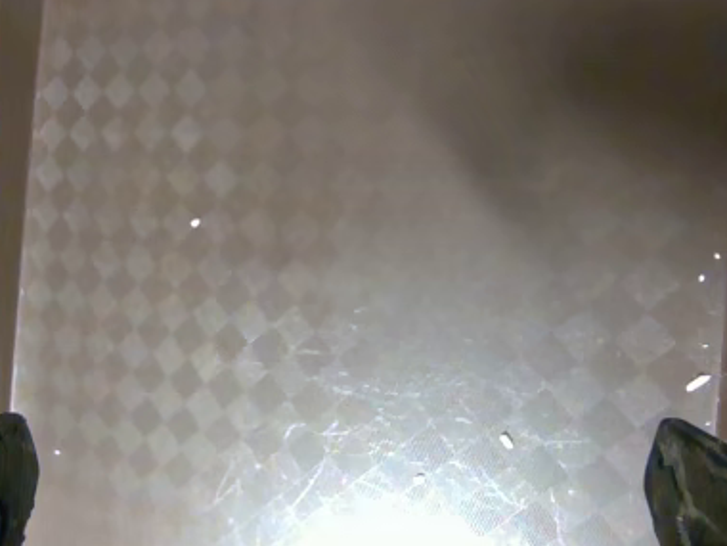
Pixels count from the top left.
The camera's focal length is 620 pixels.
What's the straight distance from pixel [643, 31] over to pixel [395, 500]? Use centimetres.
Just about 17.0 centimetres.

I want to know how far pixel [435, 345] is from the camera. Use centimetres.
Estimated at 21.0 centimetres.

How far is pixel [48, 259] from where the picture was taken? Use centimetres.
Estimated at 26.2 centimetres.

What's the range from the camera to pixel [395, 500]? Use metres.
It's roughly 0.215 metres from the lens.

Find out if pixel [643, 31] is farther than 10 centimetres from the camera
Yes.

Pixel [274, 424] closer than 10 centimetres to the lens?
No.

